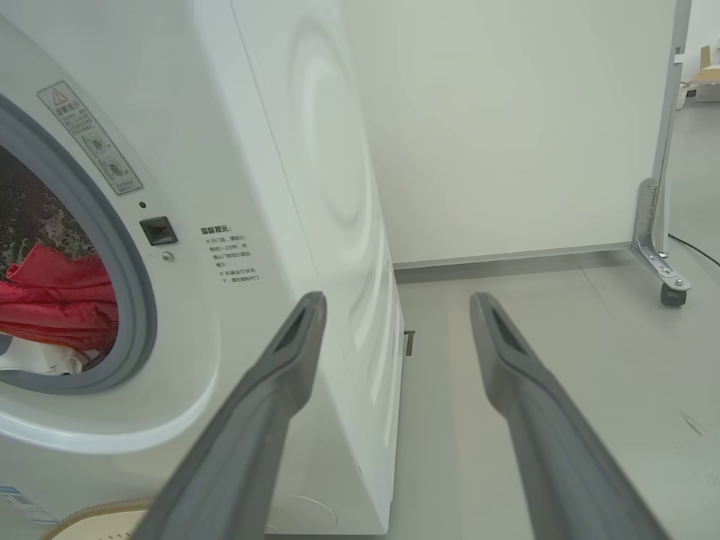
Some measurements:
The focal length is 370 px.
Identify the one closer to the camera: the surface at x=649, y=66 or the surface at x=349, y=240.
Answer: surface at x=349, y=240
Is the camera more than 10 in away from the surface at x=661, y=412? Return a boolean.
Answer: True
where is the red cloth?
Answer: inside the drum of the white machine
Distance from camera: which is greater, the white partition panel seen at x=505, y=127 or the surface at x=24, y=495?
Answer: white partition panel seen at x=505, y=127
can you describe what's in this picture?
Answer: a gripper's two grey fingers point toward a white front-loading laundry machine with red and white fabric inside, beside a white panel on a wheeled stand over a pale grey floor.
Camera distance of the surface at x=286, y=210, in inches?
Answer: 10.0
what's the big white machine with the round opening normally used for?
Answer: it's normally used for washing or drying laundry.
